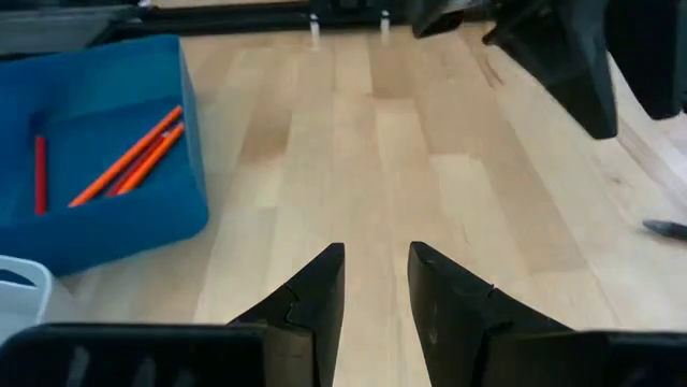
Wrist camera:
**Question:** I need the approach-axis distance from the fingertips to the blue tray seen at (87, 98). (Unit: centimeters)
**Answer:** 31.5 cm.

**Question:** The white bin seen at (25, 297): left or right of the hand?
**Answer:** Left.

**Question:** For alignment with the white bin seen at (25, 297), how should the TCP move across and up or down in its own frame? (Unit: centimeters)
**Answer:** 20.9 cm left, 7.5 cm down.

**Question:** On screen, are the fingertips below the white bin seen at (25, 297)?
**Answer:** No.

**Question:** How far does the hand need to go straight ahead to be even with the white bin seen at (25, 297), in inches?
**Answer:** 3.2 in.

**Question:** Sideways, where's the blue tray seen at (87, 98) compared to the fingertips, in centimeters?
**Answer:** 31.1 cm left.

